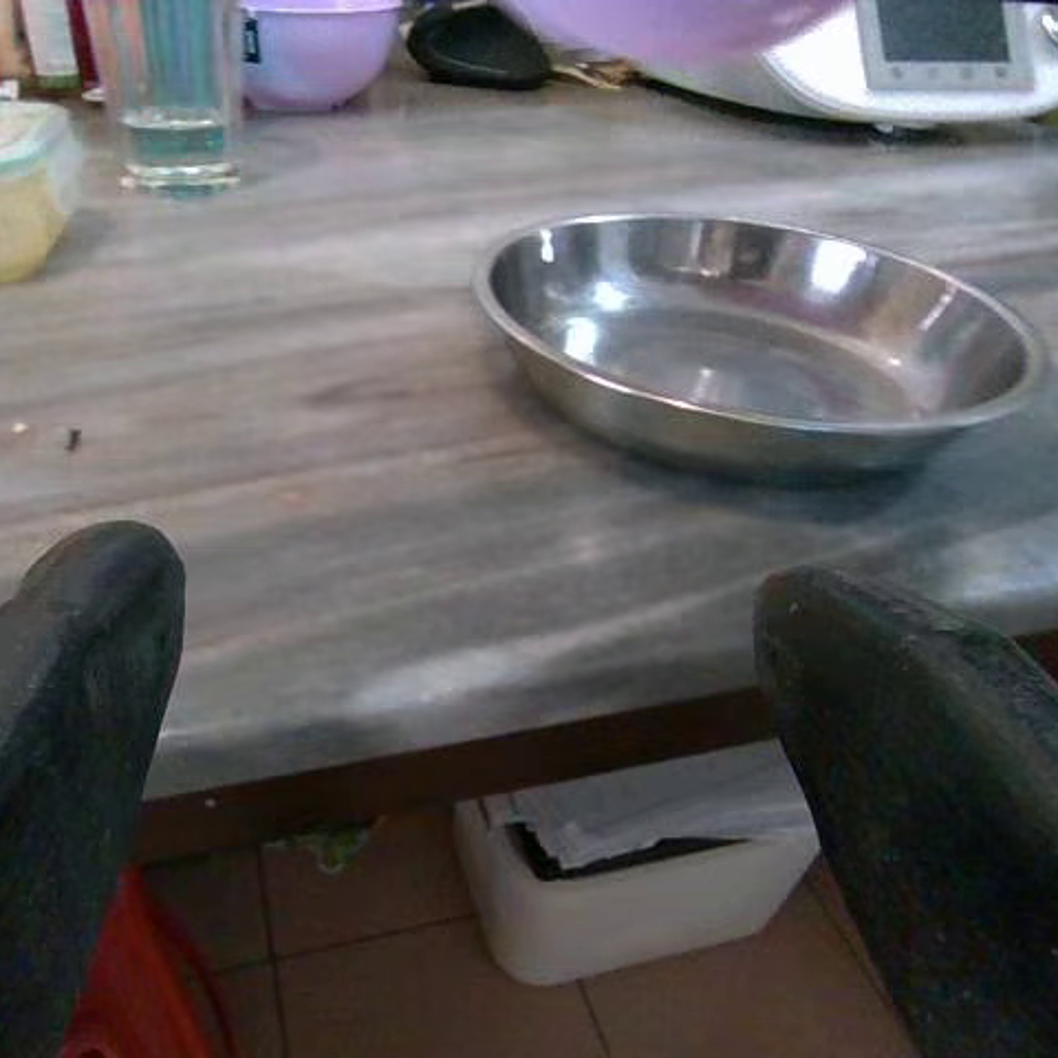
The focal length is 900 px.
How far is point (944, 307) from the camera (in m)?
0.277
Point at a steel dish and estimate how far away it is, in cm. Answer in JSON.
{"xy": [763, 331], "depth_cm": 30.0}
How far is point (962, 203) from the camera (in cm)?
46.3
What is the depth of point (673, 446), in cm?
23.0
